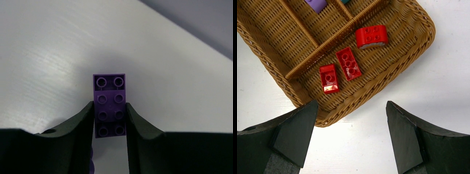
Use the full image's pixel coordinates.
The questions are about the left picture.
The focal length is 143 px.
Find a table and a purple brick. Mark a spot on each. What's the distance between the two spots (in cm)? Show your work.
Table: at (55, 54), depth ≈ 13.9 cm
Purple brick: at (109, 90), depth ≈ 13.0 cm
Offset in the image plane ≈ 6.5 cm
Depth offset = 13.9 - 13.0 = 0.9 cm
Straight-line distance = √(offset in the image plane² + depth offset²) = √(6.5² + 0.9²) = 6.6 cm
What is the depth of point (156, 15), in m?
0.155
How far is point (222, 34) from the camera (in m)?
0.155
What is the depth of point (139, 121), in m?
0.095
